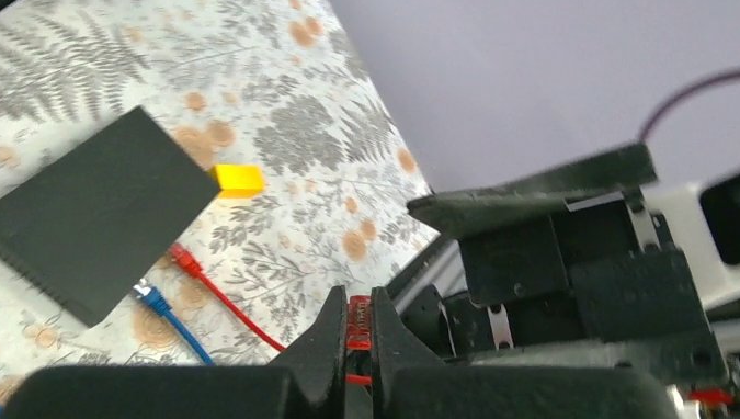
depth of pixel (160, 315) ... 36.3 cm
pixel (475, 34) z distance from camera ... 71.8 cm
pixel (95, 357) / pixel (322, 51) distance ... 50.2 cm
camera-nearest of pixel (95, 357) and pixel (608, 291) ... Pixel (608, 291)
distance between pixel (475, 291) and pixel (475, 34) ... 57.1 cm
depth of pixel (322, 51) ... 68.3 cm
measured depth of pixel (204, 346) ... 38.9 cm
